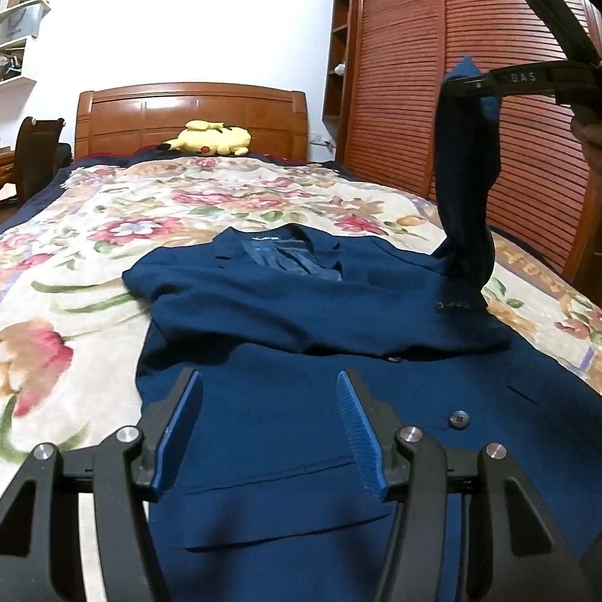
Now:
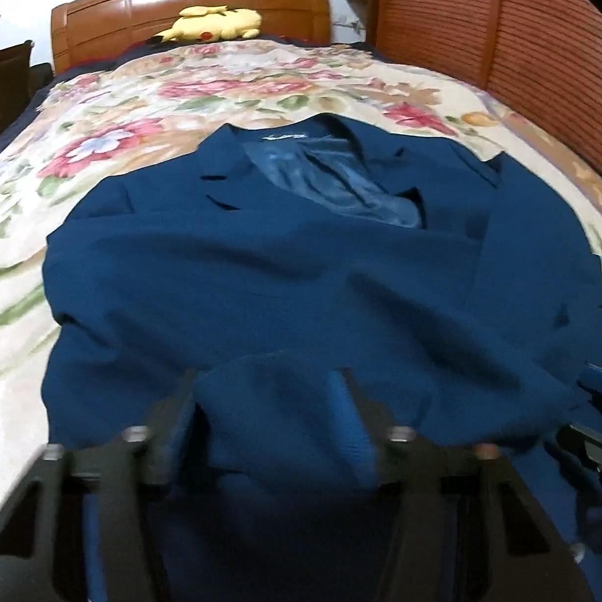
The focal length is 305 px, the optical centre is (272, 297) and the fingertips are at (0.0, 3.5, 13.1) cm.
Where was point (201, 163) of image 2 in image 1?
[215, 248]
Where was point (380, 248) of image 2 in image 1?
[313, 288]
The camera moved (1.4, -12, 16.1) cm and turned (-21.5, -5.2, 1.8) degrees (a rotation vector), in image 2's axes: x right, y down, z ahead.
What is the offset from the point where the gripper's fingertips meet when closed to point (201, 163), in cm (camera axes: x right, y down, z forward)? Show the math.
Same point in image 1: (215, 248)
Lens distortion: too large to triangulate
Estimated depth ~ 26.9 cm
Right of the camera ~ -6.9 cm
Down from the camera ~ -13.0 cm
Offset = (right, down, depth) - fingertips = (-6.9, -13.0, 26.9) - (0.0, 3.5, 13.1) = (-6.9, -16.5, 13.8) cm
Would the fingertips close on that exact spot? no
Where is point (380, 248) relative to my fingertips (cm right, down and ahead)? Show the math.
Same point in image 1: (313, 288)
Lens distortion: small
Corrected for the turn = (313, 288) rotated by (21.5, 5.2, -1.8) degrees = (345, 163)
Shift in y = 163 - 248 = -85 px
Pixels from centre = 163 - 297 = -134 px
Depth = (focal length * move down - pixels from centre * move ahead) / shift = (305 * (-12) - (-134) * 16.1) / (-85) = (-3660 - (-2157.4)) / (-85) = -1502.6 / (-85) = 17.7 cm
Right of the camera ~ 6.6 cm
Down from the camera ~ -3.0 cm
Offset = (right, down, depth) - fingertips = (6.6, -3.0, 17.7) - (0.0, 3.5, 13.1) = (6.6, -6.5, 4.6) cm
Would the fingertips close on that exact spot? no
